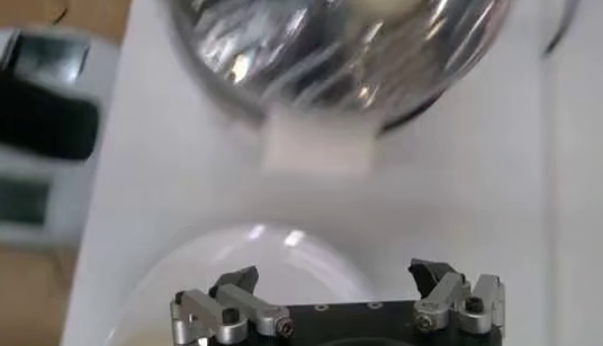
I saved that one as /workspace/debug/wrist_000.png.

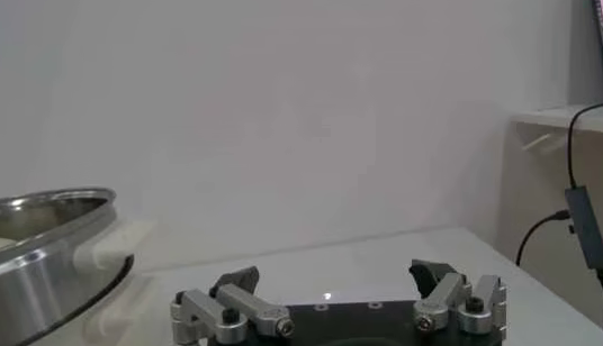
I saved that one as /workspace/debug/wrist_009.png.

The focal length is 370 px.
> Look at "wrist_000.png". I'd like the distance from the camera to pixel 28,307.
44.0 in.
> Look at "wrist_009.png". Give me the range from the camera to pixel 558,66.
28.8 in.
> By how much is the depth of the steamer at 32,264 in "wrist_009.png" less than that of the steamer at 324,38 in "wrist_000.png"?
2.2 in.
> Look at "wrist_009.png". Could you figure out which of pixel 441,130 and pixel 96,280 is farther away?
Pixel 441,130.
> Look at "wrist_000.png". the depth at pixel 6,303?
43.8 in.
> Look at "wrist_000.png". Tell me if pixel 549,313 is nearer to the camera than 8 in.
No.
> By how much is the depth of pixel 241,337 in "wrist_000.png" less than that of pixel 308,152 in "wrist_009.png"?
23.2 in.
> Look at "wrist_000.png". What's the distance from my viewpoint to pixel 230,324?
5.7 in.
